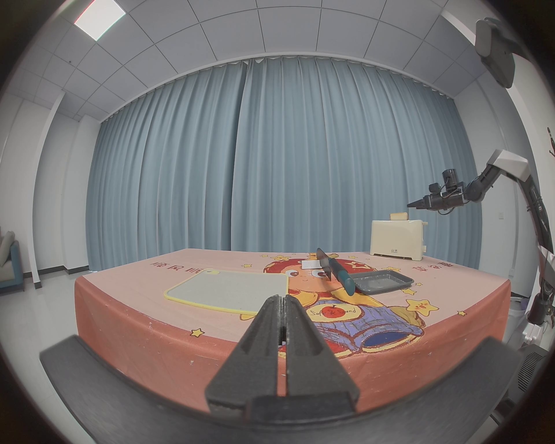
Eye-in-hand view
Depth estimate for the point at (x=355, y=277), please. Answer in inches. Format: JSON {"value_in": 13.9}
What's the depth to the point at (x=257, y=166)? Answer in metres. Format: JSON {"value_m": 1.201}
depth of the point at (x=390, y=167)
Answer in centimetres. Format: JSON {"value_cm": 112.7}
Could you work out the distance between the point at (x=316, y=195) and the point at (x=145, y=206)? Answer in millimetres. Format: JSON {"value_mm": 1790}
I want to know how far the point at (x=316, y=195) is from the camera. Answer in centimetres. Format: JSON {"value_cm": 118.2}
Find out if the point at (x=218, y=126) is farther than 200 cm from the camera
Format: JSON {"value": false}
